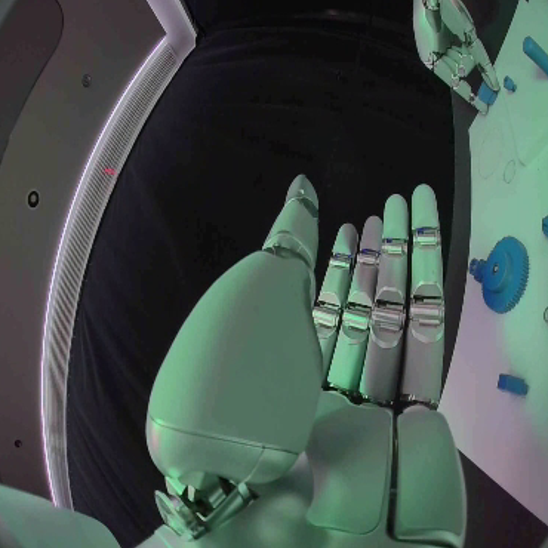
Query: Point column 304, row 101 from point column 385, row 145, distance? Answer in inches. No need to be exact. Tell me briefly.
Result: That's roughly 13 in.
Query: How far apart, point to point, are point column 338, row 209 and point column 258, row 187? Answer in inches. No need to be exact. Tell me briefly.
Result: 11 in or so.
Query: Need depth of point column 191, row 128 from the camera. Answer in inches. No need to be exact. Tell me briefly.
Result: That's 33 in.
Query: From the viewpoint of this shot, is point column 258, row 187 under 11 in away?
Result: Nope.
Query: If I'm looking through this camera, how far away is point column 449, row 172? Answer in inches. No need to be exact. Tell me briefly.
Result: Somewhere near 18 in.
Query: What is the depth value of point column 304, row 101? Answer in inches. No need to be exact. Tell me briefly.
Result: Looks like 26 in.
